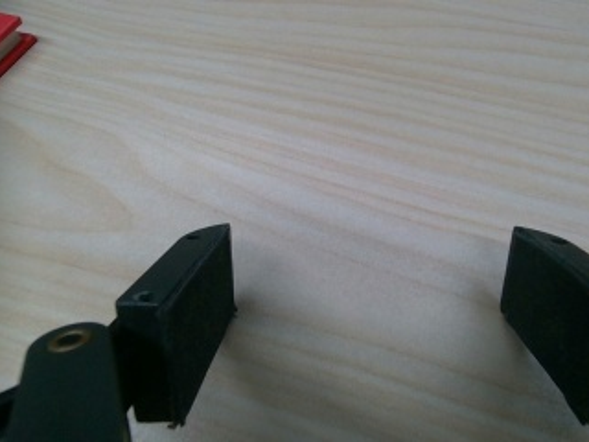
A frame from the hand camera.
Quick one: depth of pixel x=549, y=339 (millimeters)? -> 71
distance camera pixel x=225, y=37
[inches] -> 6.4
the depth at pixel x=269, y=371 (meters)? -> 0.097
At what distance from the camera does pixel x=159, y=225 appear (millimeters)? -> 120
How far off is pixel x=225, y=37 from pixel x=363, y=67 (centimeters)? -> 5.8
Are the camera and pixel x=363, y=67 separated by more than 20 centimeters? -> No
